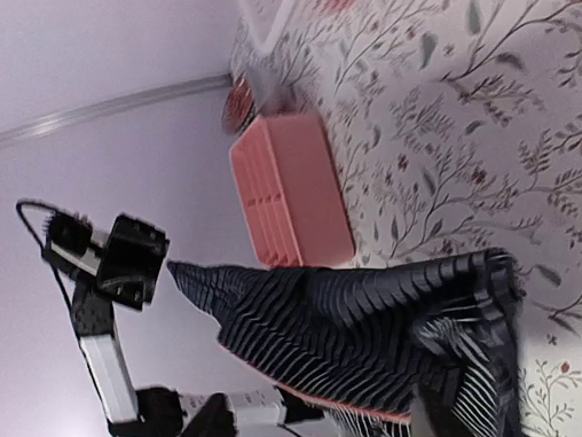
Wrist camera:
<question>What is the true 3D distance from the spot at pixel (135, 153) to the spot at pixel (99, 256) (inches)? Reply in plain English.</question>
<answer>Just about 22.5 inches.</answer>
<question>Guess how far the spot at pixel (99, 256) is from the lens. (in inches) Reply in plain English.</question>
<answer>The spot at pixel (99, 256) sits about 16.3 inches away.</answer>
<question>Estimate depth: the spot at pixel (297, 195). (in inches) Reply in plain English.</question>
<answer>About 20.1 inches from the camera.</answer>
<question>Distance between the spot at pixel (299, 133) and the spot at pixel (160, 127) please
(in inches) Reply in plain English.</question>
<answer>That's roughly 22.2 inches.</answer>
